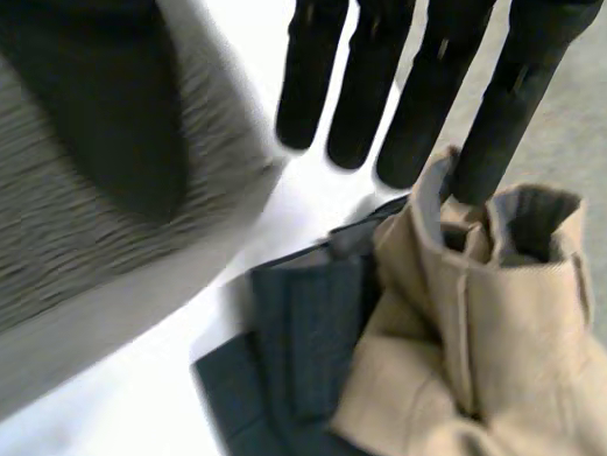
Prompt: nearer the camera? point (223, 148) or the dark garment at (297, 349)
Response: Should be the dark garment at (297, 349).

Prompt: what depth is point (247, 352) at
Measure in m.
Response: Roughly 0.186 meters.

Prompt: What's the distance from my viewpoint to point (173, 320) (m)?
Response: Somewhere near 0.180 meters.

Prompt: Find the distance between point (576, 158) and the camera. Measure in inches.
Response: I'd estimate 19.4 inches.

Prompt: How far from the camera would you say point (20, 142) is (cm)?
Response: Around 15.3 centimeters.

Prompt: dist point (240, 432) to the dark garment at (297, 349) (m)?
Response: Estimated: 0.040 meters.

